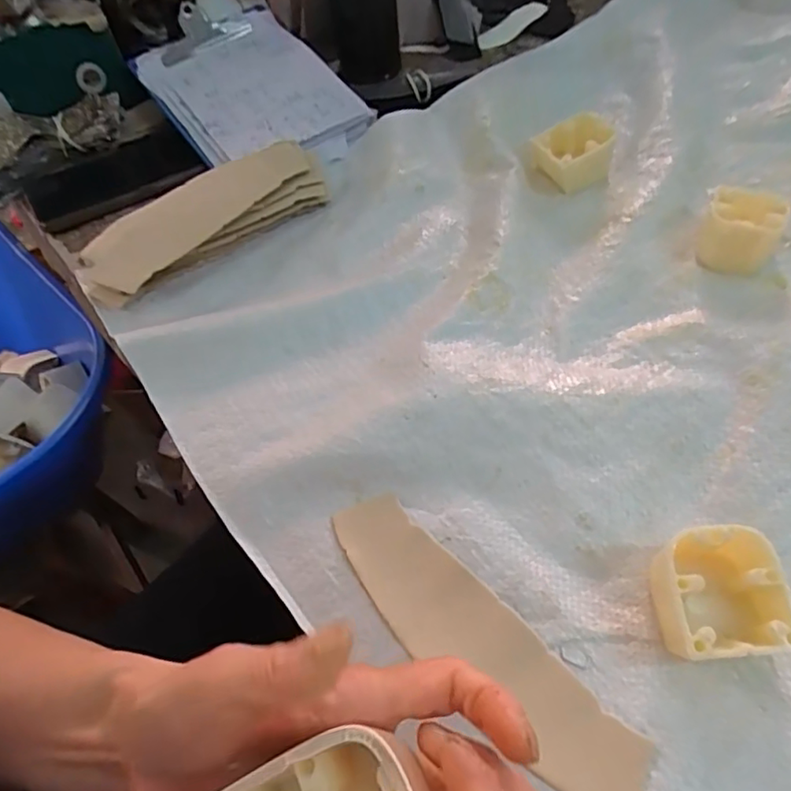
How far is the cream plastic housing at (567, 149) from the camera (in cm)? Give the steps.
Opposite edges: (529, 153), (612, 153)
True size ~ 6.8 cm
Apparent size = 612 - 529 = 83 px
Focal length ~ 570 px
Distance = focal length * true size / apparent size = 570 * 6.8 / 83 = 46.7 cm
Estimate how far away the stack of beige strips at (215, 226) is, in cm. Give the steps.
Opposite edges: (77, 279), (316, 160)
True size ~ 20.5 cm
Apparent size = sqrt((316 - 77)**2 + (279 - 160)**2) = 267 px
Distance = focal length * true size / apparent size = 570 * 20.5 / 267 = 43.8 cm
